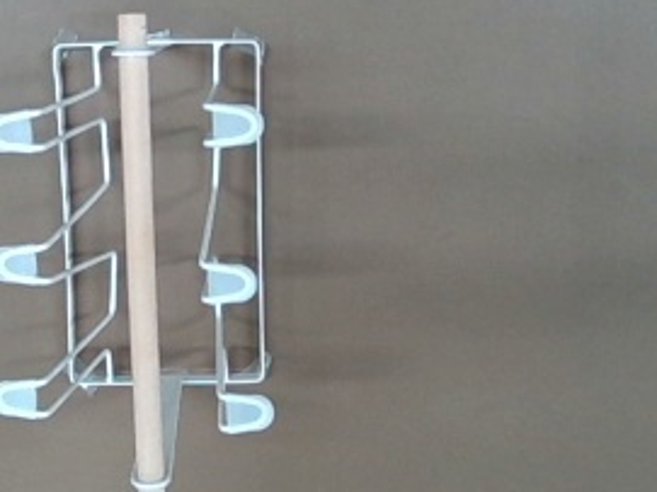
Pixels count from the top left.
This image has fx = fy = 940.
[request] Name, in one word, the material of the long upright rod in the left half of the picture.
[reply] wood
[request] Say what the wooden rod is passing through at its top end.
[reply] a white wire loop
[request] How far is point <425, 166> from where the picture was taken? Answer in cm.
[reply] 63.0 centimeters.
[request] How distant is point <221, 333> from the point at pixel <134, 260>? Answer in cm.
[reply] 19.6 centimeters.
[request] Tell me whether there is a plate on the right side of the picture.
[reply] no, there isn't
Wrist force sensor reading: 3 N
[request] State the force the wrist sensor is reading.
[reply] 3 N
